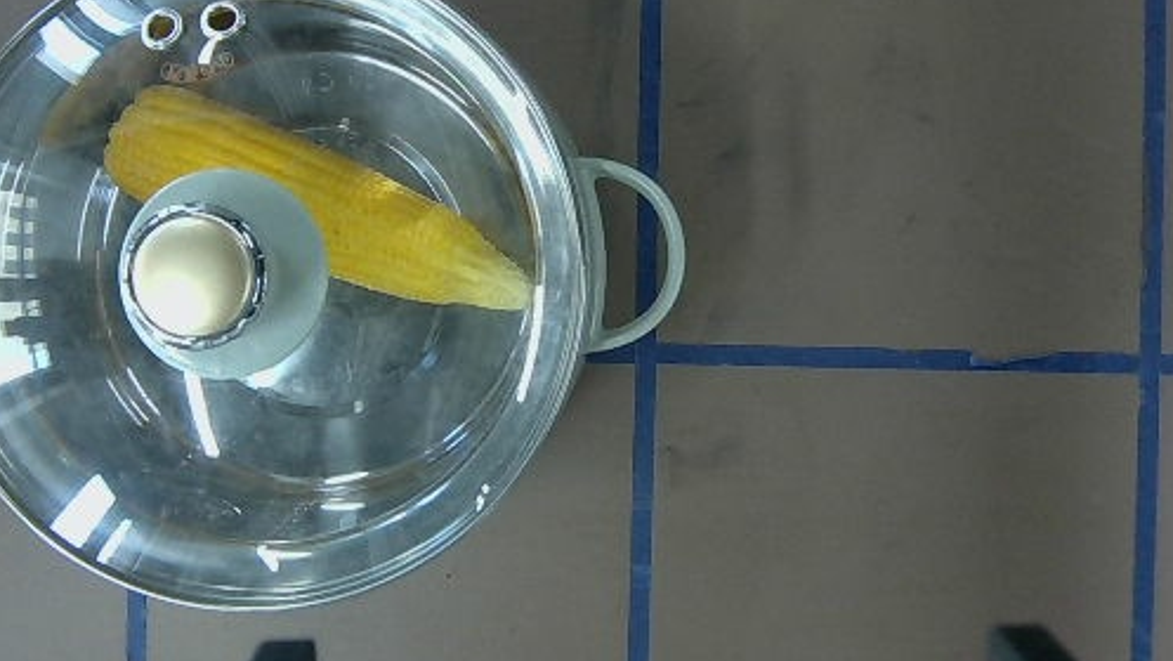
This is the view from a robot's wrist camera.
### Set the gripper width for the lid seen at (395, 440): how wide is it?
~24.0cm

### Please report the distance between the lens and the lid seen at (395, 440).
~47.9cm

